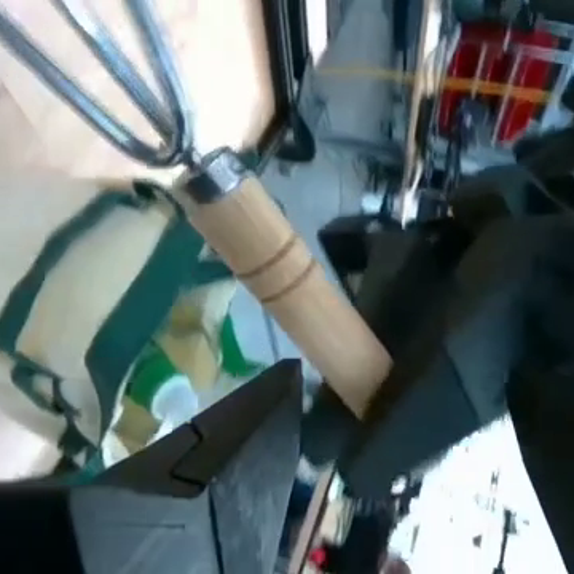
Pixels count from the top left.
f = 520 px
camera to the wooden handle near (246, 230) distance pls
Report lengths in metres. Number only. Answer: 0.100
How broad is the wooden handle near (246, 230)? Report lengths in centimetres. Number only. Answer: 1.4
